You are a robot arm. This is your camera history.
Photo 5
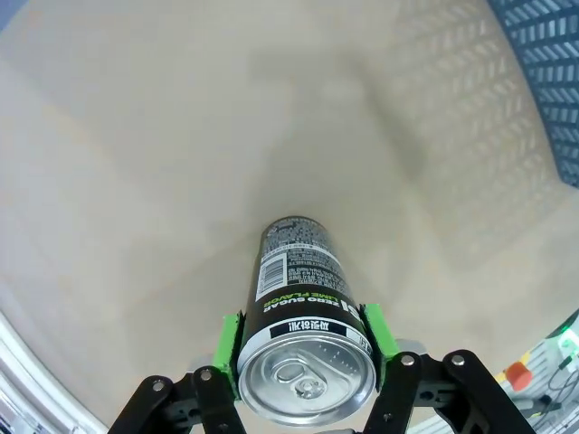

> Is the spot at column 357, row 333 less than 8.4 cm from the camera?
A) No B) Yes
A) No
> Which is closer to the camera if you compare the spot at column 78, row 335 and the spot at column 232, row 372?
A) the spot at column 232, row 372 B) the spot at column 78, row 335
A) the spot at column 232, row 372
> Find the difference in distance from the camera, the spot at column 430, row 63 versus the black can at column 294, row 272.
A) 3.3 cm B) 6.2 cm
B) 6.2 cm
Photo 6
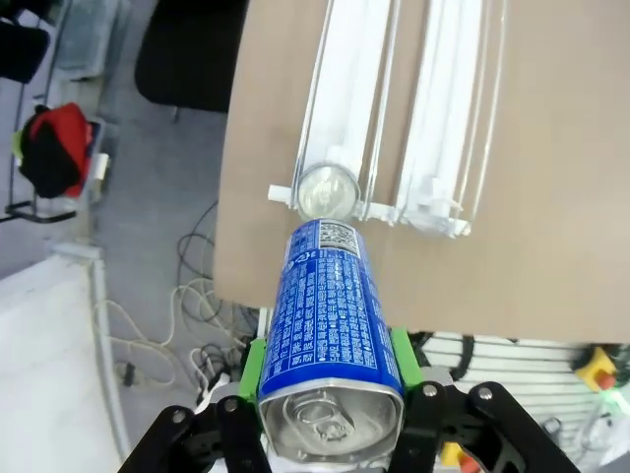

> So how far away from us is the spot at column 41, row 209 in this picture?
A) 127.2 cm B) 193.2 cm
A) 127.2 cm
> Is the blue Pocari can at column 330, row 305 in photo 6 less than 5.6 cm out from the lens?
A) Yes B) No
B) No
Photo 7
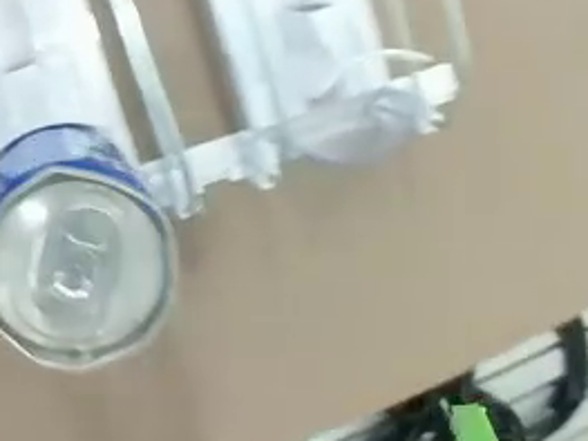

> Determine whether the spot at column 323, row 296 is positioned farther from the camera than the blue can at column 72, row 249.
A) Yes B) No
A) Yes
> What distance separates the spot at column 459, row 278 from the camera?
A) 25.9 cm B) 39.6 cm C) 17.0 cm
B) 39.6 cm
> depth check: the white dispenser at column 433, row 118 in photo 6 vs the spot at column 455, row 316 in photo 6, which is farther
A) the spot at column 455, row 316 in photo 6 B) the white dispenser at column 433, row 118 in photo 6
A) the spot at column 455, row 316 in photo 6
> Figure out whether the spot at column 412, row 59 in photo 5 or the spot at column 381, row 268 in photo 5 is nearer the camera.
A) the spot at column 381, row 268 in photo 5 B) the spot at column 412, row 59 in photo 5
B) the spot at column 412, row 59 in photo 5
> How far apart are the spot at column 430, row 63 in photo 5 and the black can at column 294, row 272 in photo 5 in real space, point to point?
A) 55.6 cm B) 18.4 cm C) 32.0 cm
B) 18.4 cm
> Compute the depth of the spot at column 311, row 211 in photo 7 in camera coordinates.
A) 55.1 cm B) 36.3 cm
B) 36.3 cm
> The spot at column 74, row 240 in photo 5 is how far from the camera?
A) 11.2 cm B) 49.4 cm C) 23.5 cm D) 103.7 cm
C) 23.5 cm
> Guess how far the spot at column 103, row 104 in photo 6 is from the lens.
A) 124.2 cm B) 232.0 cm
A) 124.2 cm
